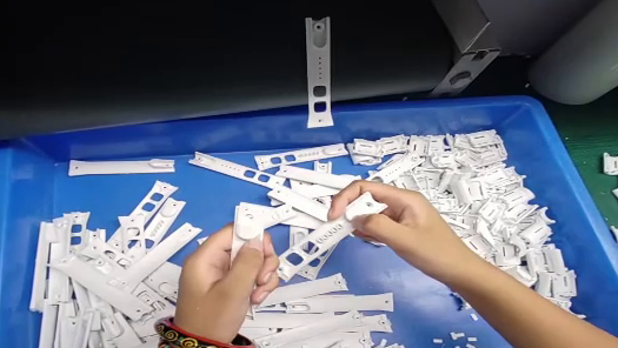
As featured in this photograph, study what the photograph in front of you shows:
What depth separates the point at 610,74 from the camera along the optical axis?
532 mm

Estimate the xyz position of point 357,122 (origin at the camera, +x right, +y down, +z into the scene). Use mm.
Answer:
(58, -79, 494)

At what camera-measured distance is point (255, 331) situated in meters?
0.325

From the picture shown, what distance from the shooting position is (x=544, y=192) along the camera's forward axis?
0.448 metres

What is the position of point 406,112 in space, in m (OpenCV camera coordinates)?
(0.123, -0.098, 0.521)

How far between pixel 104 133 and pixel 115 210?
0.405 ft

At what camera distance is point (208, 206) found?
408 mm

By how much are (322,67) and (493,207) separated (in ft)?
0.875

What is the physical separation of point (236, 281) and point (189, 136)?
0.305 metres

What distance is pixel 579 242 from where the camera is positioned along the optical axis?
0.401m

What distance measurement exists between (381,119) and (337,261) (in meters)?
0.240

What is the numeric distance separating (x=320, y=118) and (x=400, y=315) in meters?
0.274

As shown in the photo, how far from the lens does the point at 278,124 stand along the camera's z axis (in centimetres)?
49.2

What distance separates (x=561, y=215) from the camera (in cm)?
42.0

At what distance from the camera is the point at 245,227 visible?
24.1 centimetres

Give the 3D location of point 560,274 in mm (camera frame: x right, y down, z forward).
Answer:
(263, 140, 393)

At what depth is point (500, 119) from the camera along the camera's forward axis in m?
0.503
